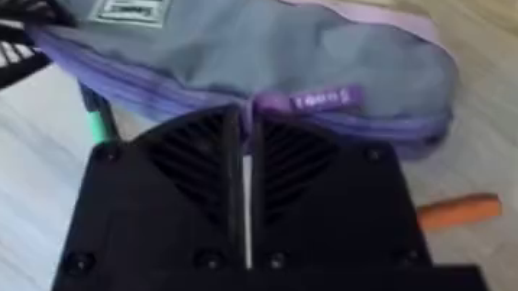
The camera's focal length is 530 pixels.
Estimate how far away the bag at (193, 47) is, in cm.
24.5
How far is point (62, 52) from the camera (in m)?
0.244
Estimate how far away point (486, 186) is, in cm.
30.2
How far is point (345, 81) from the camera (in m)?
0.220
